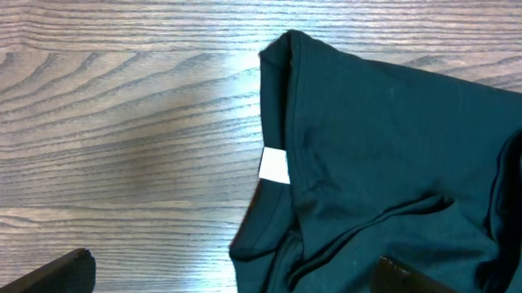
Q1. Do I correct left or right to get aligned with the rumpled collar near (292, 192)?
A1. Right.

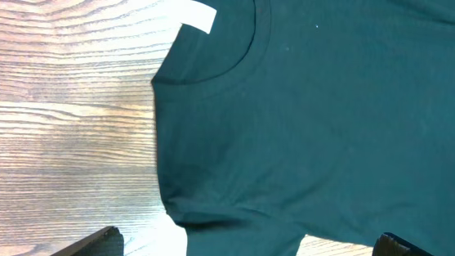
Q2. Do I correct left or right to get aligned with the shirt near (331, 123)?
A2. Right.

